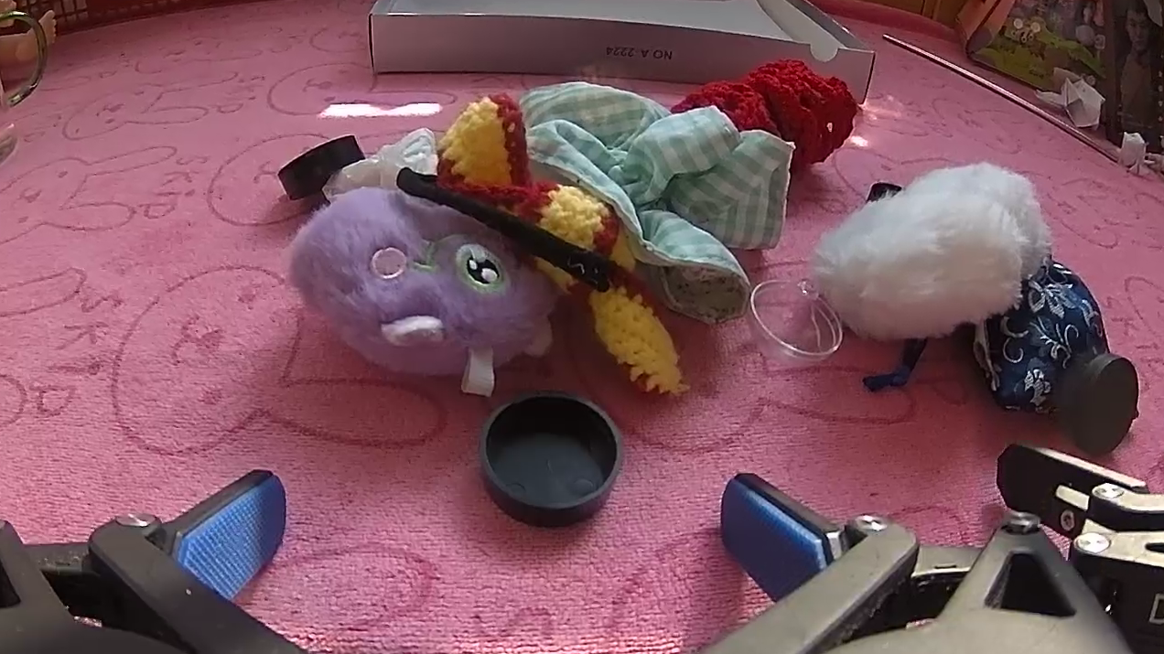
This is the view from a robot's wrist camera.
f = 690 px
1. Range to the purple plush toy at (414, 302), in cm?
Approx. 16.4 cm
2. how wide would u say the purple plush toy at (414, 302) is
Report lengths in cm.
Approx. 4.4 cm
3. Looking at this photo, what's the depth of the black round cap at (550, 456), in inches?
Approx. 6.4 in
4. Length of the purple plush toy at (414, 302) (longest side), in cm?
Approx. 7.3 cm
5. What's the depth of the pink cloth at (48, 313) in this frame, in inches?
Approx. 8.2 in
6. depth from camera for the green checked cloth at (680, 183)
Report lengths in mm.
Approx. 200 mm
